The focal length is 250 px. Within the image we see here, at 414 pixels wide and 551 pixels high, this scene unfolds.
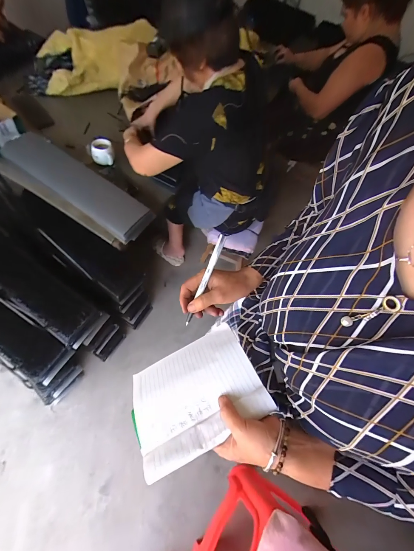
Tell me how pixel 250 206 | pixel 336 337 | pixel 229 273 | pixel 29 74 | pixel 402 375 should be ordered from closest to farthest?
pixel 402 375, pixel 336 337, pixel 229 273, pixel 250 206, pixel 29 74

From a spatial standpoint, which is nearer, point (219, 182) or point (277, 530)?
point (277, 530)

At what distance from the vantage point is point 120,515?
95.7cm

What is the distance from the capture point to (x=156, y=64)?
1291 millimetres

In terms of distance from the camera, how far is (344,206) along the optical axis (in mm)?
269

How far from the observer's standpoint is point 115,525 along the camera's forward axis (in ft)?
3.226

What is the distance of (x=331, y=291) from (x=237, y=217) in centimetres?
84.7

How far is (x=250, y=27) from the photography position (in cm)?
158.5

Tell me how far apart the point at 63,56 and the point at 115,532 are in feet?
8.093

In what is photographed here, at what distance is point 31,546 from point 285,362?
4.335ft

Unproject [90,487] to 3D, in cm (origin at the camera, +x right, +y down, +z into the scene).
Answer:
(-46.1, 84.4, 100.4)

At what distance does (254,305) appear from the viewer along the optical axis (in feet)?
1.609

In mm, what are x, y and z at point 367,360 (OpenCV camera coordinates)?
(146, 78, 230)

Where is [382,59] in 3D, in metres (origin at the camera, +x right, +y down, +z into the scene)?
(0.895, -1.103, 1.289)

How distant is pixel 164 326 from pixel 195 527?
813 mm

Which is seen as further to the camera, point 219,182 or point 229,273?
point 219,182

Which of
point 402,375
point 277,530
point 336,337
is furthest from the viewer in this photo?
point 277,530

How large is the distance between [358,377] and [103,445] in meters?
1.203

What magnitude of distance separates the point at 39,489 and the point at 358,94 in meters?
2.379

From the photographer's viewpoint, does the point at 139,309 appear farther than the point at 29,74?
No

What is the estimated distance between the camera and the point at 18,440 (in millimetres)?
1052

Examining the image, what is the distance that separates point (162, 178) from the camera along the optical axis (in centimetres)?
104.5

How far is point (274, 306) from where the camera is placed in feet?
1.160
